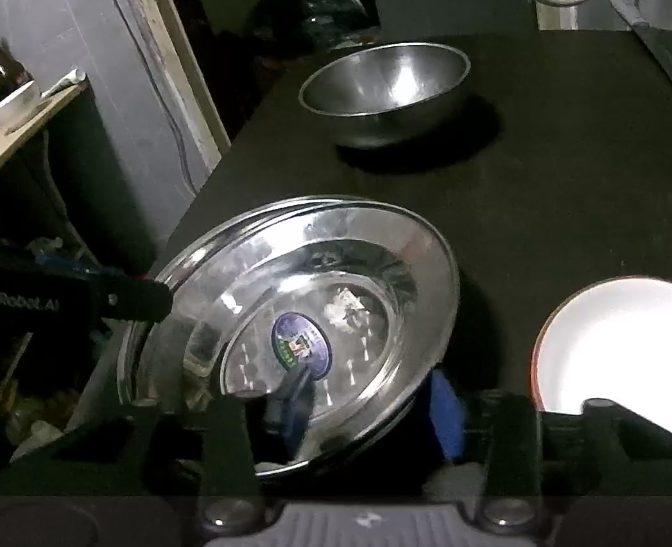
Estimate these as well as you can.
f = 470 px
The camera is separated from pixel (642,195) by 23.8 centimeters.
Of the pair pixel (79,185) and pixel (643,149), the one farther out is pixel (79,185).
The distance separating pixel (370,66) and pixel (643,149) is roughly 22.9 centimeters.
